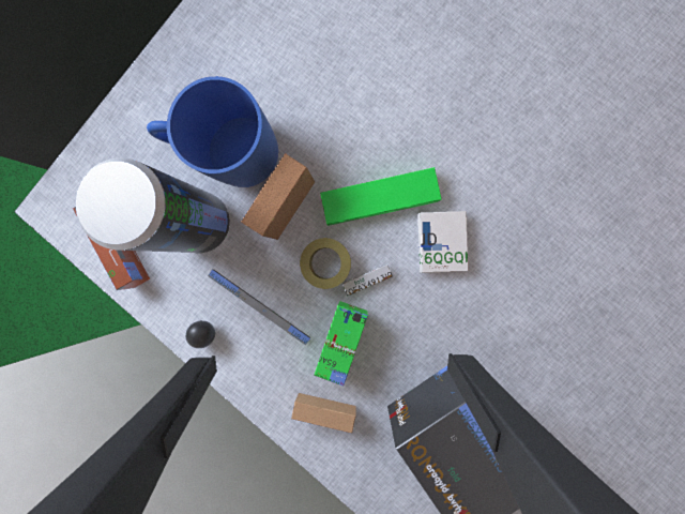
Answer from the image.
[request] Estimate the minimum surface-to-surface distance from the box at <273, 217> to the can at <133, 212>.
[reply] 3.1 centimetres
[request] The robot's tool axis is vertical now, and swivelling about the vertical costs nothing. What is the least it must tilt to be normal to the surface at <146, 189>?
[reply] 1°
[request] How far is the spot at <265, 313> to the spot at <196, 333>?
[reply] 6.9 centimetres
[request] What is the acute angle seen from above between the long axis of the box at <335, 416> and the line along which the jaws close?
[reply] 12°
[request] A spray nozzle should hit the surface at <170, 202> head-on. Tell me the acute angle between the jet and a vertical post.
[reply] 90°
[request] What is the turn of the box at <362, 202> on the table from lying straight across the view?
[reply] 12°
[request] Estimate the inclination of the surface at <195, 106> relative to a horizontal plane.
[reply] 89°
